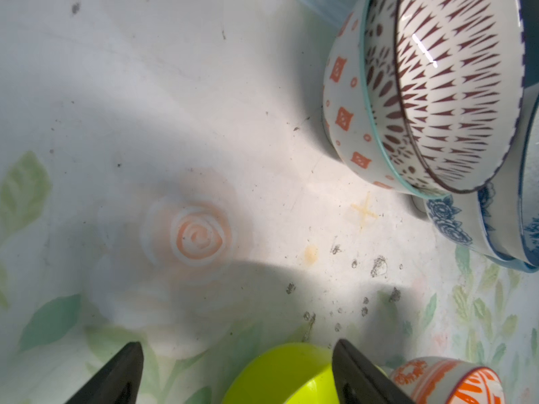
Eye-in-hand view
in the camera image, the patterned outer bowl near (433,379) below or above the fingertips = below
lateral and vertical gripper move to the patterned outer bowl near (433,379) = 130 millimetres right and 68 millimetres down
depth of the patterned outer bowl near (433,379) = 148 millimetres
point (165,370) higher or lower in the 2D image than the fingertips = lower
